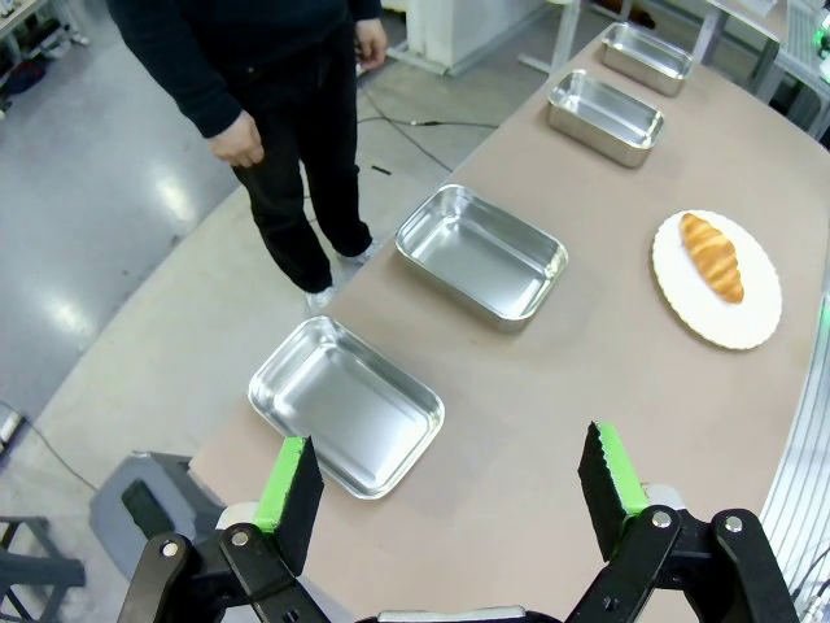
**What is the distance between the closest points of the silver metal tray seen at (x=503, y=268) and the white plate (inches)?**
Approximately 5.5 inches

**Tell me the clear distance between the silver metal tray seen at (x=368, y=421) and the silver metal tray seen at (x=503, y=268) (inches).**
Approximately 4.0 inches

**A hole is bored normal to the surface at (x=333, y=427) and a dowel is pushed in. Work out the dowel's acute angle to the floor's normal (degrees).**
Approximately 1°

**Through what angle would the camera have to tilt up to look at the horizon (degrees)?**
Approximately 64°

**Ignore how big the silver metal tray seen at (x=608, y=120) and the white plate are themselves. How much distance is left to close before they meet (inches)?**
Approximately 3.8 inches

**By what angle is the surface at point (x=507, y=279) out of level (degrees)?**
Approximately 1°

